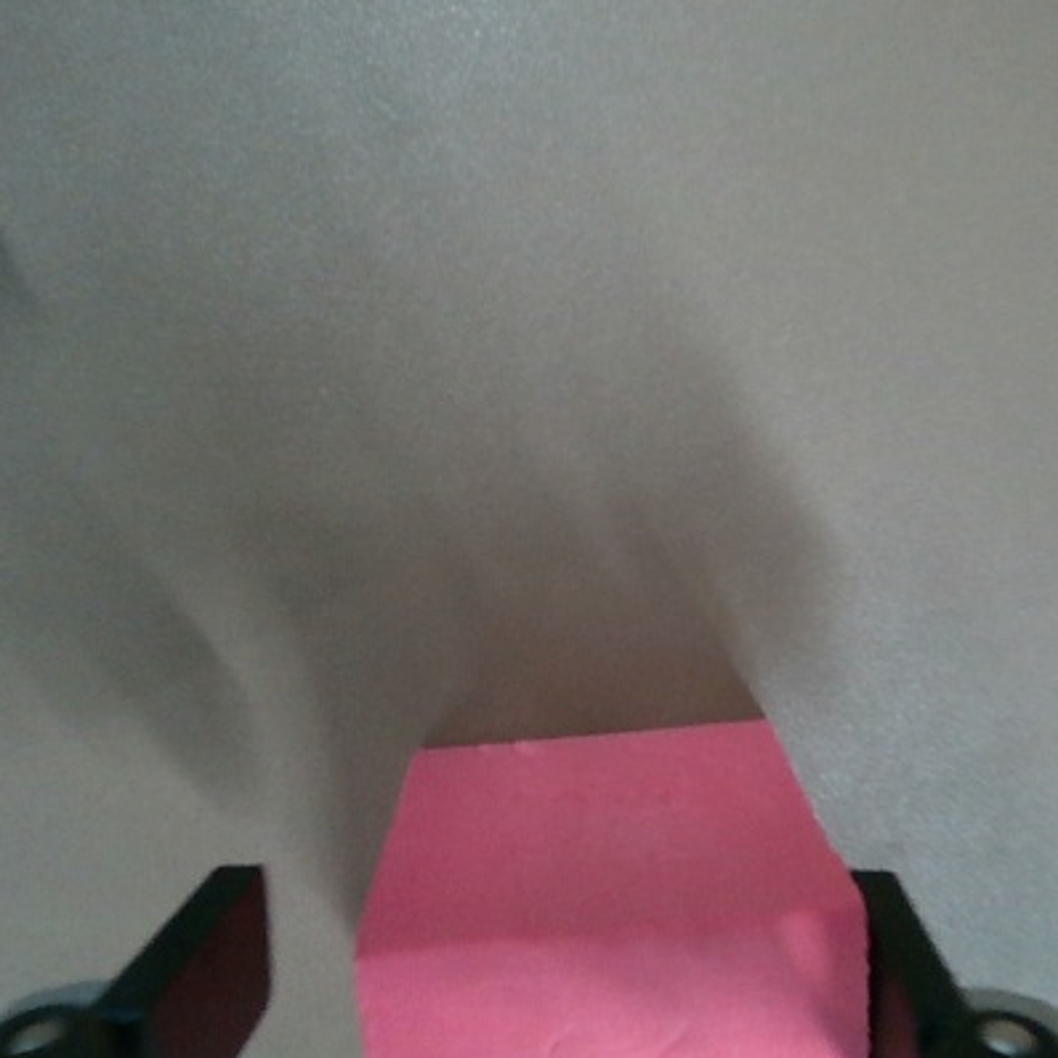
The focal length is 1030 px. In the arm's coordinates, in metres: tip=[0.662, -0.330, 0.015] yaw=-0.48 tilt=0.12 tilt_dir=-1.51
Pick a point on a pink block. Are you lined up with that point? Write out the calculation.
Pink block: pixel (615, 931)
Spot straight below the gripper: (555, 932)
Offset right in the picture ≈ 0.007 m
Offset up in the picture ≈ 0.025 m
Picture right, in the arm's axes = (cos(yaw), sin(yaw)) = (cos(-0.48), sin(-0.48)) = (0.887, -0.462)
Picture up, in the arm's axes = (-sin(yaw), cos(yaw)) = (0.462, 0.887)
Move = offset right · picture right + offset up · picture up = 0.007 · (0.887, -0.462) + 0.025 · (0.462, 0.887) = (0.018, 0.019) m
Goal = tip + move = (0.662, -0.330) + (0.018, 0.019) = (0.680, -0.311) m
Distance to move = √(0.018² + 0.019²) = 0.026 m
Lined up (within 0.02 m)? 0.026 ≥ 0.02, so no
